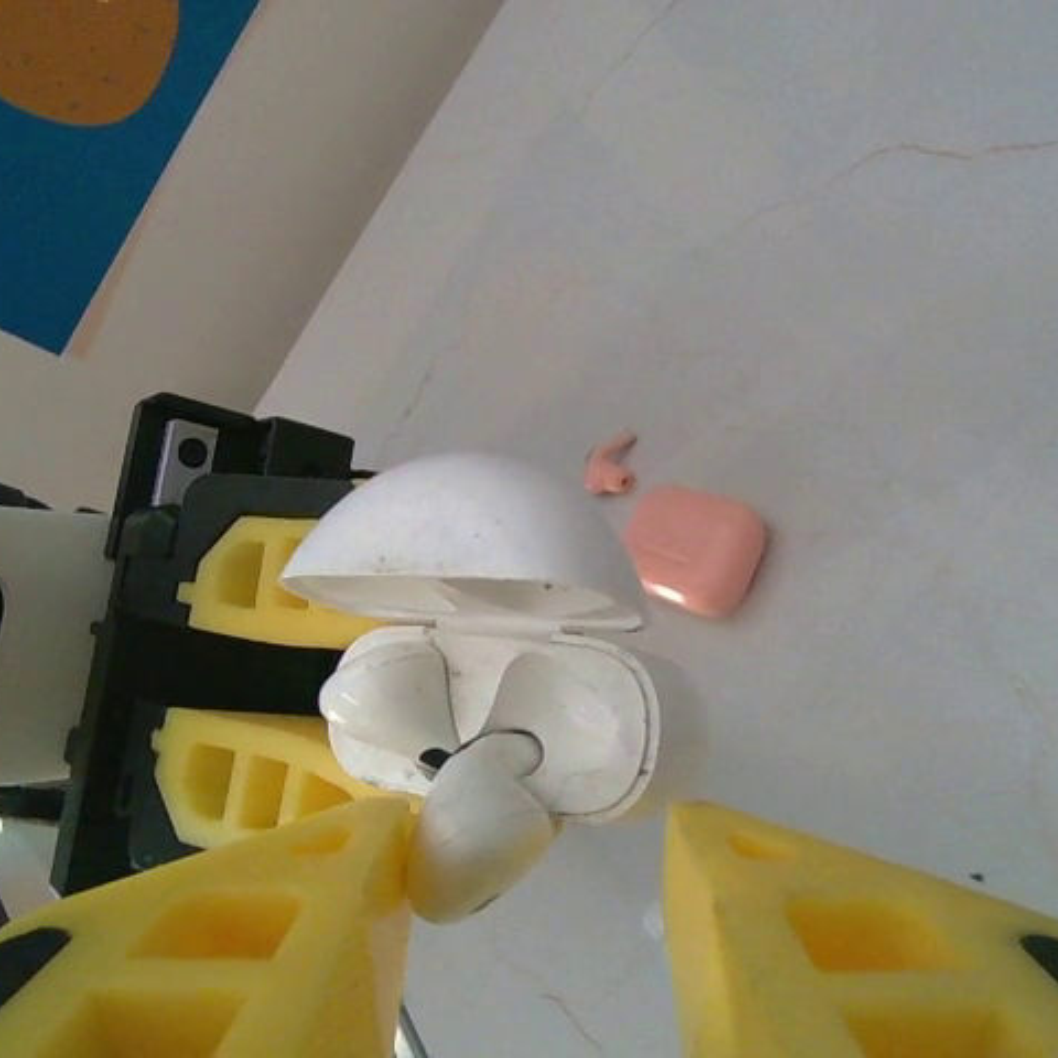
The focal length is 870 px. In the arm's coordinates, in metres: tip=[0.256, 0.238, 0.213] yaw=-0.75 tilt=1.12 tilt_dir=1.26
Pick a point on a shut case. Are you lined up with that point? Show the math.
Shut case: at (691, 549)
Going straight down, the gripper lands at: (539, 838)
Gap right in the image ≈ -0.083 m (as if seen from straight overhead; perspective puts the point's pixel right of the landing spot)
Gap up in the image ≈ 0.132 m
Image right, in the arm's axes = (cos(yaw), sin(yaw)) = (cos(-0.75), sin(-0.75)) = (0.732, -0.682)
Image up, in the arm's axes = (-sin(yaw), cos(yaw)) = (0.682, 0.732)
Move = gap right × image right + gap up × image up = -0.083 × (0.732, -0.682) + 0.132 × (0.682, 0.732) = (0.029, 0.153) m
Goal = tip + move = (0.256, 0.238) + (0.029, 0.153) = (0.285, 0.391) m
Length of the move = √(0.029² + 0.153²) = 0.156 m
Lined up (within 0.02 m)? 0.156 ≥ 0.02, so no
